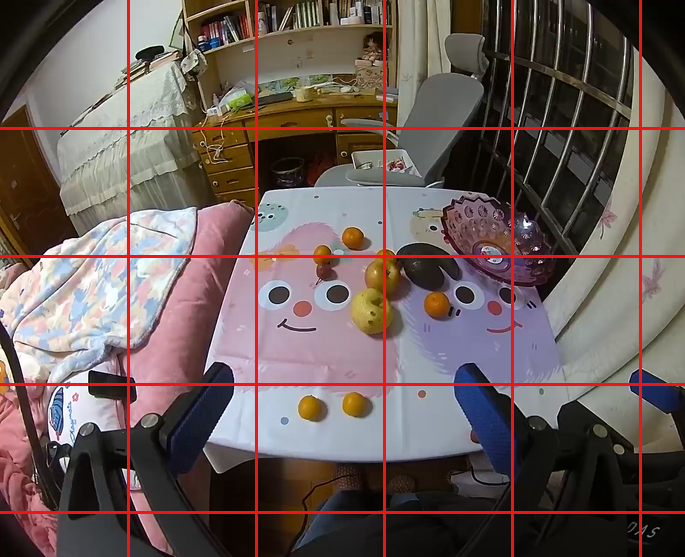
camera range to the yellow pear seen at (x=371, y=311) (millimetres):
394
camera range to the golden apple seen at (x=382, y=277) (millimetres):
438
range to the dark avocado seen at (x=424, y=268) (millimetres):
456
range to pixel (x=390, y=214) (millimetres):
619
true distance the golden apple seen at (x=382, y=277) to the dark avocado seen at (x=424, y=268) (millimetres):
84
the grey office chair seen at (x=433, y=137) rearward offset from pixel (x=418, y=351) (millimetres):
332
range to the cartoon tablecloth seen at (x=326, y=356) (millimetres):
417
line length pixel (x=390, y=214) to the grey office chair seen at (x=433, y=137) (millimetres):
399
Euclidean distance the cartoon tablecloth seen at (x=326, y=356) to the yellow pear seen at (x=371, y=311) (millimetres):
105
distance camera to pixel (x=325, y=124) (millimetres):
1182
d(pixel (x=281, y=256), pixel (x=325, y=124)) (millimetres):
1011
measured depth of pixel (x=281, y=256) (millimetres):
554
